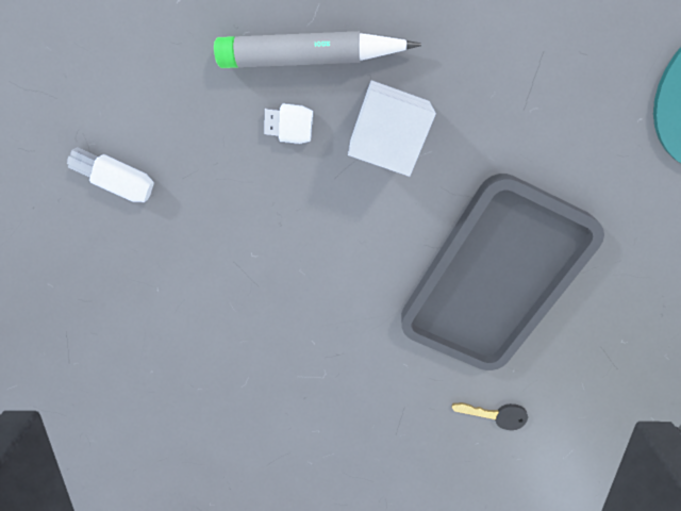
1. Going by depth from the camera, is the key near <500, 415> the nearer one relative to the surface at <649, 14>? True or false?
False.
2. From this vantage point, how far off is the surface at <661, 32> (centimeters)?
25.5 centimeters.
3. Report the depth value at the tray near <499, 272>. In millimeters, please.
319 millimeters.
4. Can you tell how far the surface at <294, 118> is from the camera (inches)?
10.9 inches.
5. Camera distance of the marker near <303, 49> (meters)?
0.255 meters.
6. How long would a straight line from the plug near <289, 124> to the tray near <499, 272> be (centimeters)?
15.9 centimeters.
